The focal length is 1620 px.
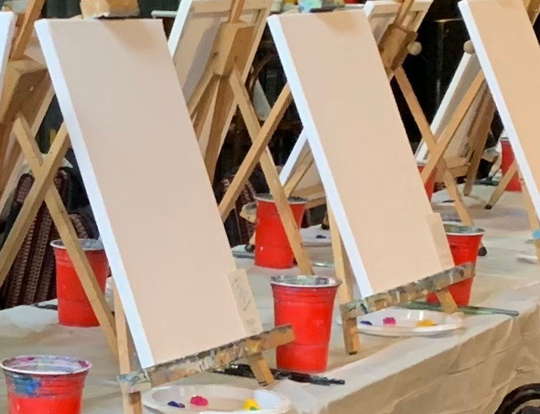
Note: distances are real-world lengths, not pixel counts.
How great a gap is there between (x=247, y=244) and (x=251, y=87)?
1.19 m

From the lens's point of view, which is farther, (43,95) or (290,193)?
(290,193)

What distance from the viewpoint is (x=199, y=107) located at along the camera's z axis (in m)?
3.39

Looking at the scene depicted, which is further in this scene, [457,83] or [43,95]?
[457,83]

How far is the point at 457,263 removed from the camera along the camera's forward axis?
346cm

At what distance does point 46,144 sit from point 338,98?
3.47 meters

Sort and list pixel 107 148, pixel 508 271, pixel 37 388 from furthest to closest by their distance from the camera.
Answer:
pixel 508 271
pixel 107 148
pixel 37 388

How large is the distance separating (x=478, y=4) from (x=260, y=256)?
826mm

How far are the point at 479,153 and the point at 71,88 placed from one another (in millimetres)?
2581

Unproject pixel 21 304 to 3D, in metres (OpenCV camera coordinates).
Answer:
(-0.69, 0.27, 4.47)

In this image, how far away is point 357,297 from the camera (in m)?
3.08

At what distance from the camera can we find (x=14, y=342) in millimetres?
2898

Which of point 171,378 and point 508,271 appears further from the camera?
point 508,271

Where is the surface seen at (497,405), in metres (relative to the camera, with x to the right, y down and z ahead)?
(0.46, 0.40, 3.29)

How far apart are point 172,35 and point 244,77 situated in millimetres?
357

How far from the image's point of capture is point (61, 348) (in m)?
2.87

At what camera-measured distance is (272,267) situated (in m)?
3.69

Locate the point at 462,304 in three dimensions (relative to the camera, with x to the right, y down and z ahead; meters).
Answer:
(0.40, 0.20, 3.39)

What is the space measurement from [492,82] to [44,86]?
1.48 m

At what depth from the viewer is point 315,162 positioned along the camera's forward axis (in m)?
3.25

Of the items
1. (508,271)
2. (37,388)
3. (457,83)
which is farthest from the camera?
(457,83)

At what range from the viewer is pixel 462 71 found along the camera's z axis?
4.53 meters

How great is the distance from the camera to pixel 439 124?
15.8 ft
